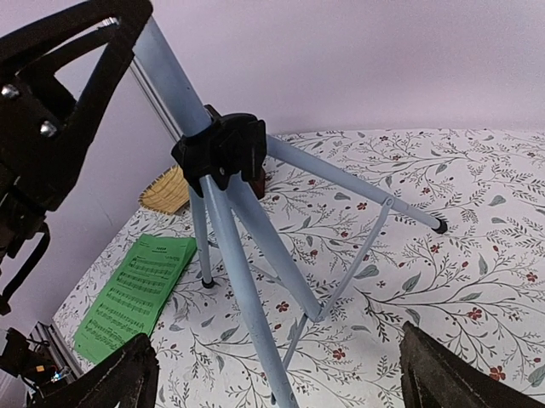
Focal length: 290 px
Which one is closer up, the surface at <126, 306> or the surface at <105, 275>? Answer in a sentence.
Looking at the surface at <126, 306> and the surface at <105, 275>, the camera sits closer to the surface at <126, 306>.
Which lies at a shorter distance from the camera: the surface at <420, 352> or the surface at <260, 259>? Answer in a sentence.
Of the surface at <420, 352> and the surface at <260, 259>, nearest the camera position is the surface at <420, 352>.
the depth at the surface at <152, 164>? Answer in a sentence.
Along the camera's viewing axis, the surface at <152, 164> is 883mm out.
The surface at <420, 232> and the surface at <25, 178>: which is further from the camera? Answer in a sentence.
Between the surface at <420, 232> and the surface at <25, 178>, the one lying at greater depth is the surface at <420, 232>.
